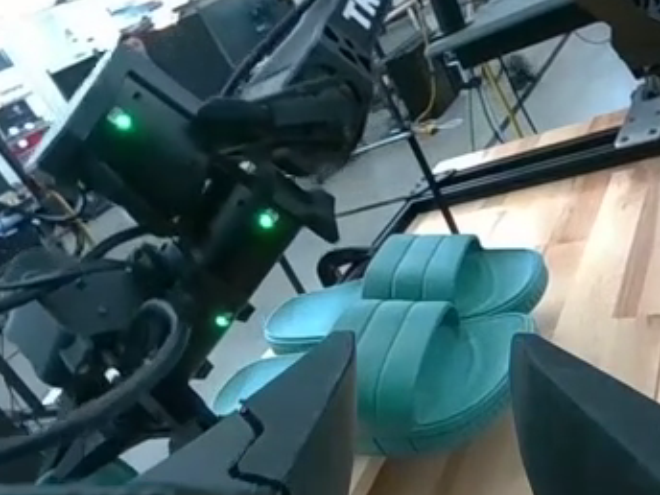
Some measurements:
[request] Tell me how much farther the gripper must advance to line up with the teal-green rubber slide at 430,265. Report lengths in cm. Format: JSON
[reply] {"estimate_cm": 34.8}
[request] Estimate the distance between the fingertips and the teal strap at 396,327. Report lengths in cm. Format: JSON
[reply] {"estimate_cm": 30.5}
